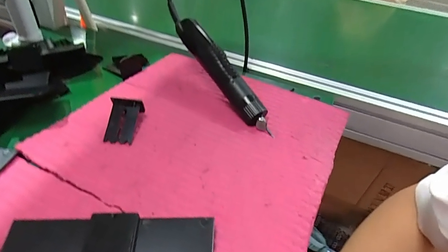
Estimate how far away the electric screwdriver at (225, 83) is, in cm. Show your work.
Opposite edges: (182, 20), (271, 136)
True span across the line of sight ≈ 21.1 cm
Span in the image = √((271 − 182)² + (136 − 20)²) = 146 px
Focal length ≈ 290 px
Distance = focal length × true span ÷ span in the image = 290 × 21.1 ÷ 146 = 41.9 cm
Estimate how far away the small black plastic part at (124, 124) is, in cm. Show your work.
Opposite edges: (129, 99), (121, 144)
True span across the line of sight ≈ 5.6 cm
Span in the image = √((129 − 121)² + (144 − 99)²) = 46 px
Distance = focal length × true span ÷ span in the image = 290 × 5.6 ÷ 46 = 35.3 cm
